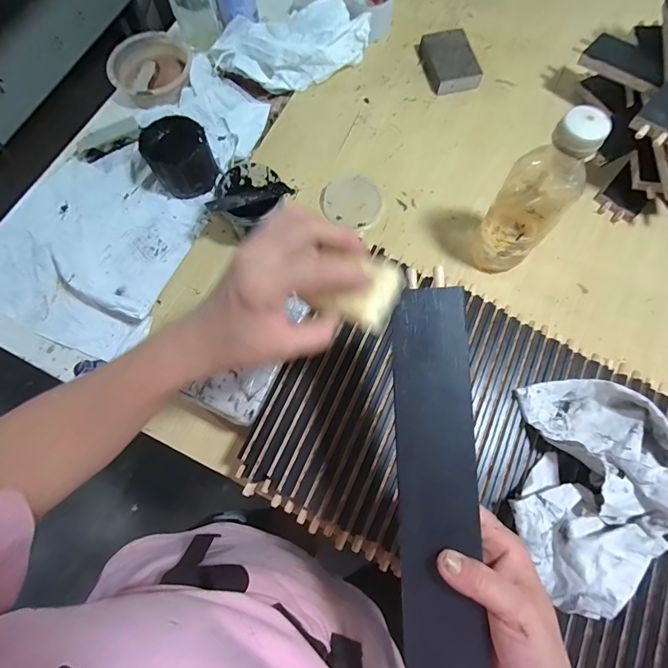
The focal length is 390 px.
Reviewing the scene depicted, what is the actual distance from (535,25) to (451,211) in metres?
0.416

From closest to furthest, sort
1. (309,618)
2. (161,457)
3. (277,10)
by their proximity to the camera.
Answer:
(309,618) < (277,10) < (161,457)

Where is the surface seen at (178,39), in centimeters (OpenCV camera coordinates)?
(-26.2, -49.5, 65.1)

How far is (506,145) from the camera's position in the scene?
0.573 meters

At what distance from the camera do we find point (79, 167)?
0.584 meters

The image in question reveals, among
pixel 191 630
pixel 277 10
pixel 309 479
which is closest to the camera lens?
pixel 191 630

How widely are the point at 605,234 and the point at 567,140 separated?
263 millimetres

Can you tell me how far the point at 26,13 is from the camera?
1122mm

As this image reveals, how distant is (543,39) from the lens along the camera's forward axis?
0.650 m

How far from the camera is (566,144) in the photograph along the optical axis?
341 millimetres

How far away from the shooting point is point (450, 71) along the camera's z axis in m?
0.596

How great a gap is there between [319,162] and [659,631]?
0.653 meters

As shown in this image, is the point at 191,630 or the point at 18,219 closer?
the point at 191,630

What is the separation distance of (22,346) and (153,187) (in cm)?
27.9

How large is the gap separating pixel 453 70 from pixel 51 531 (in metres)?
1.466

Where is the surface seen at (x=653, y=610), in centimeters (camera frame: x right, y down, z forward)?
(29.3, 25.3, 35.5)

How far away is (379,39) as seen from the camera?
2.096ft

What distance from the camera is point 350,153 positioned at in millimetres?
580

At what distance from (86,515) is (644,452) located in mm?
1360

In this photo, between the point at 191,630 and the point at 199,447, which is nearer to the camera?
the point at 191,630

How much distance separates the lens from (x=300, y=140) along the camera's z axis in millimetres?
579

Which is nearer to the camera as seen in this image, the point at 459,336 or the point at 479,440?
the point at 459,336

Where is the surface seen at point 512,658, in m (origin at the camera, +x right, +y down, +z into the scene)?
(0.110, 0.200, 0.239)
